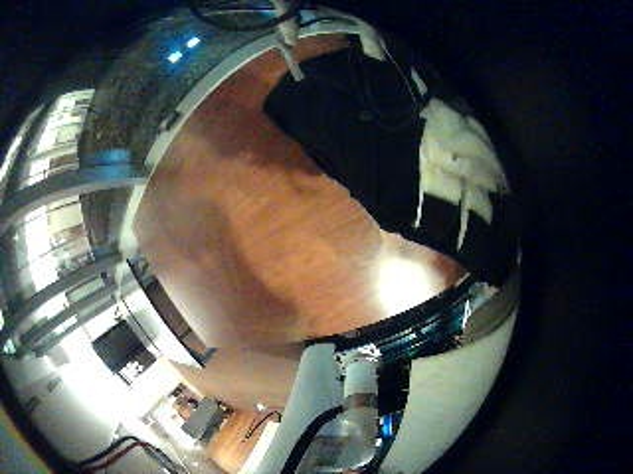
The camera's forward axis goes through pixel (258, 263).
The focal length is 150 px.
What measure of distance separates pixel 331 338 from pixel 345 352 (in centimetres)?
95.2

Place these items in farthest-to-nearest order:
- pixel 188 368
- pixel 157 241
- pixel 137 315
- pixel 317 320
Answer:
1. pixel 188 368
2. pixel 137 315
3. pixel 157 241
4. pixel 317 320

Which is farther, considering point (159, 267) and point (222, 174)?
point (159, 267)

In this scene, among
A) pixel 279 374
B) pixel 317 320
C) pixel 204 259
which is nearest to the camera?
pixel 317 320

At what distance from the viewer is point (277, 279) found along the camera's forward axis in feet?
0.979

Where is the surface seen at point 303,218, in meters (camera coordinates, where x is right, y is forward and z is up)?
(0.077, 0.235, 0.075)

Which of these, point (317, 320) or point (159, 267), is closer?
point (317, 320)

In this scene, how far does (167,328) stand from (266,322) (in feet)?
2.252

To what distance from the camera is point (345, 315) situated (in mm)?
265

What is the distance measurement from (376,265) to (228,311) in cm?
36.7

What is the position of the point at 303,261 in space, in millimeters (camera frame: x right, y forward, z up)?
(84, 263, 2)

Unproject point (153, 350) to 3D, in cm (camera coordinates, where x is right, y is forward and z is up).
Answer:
(-126.2, 138.6, -106.7)

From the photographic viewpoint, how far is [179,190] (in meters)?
0.318

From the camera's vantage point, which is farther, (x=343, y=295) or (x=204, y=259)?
(x=204, y=259)

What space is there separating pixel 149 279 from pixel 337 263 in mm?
1958

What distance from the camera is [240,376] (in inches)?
87.38

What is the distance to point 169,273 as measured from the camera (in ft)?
1.518

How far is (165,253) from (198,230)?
7.52 inches

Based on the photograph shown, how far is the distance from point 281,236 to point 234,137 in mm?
210

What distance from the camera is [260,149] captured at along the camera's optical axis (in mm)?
216

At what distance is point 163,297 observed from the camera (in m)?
2.237

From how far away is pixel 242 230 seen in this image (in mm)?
289

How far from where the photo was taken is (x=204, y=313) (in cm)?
45.7
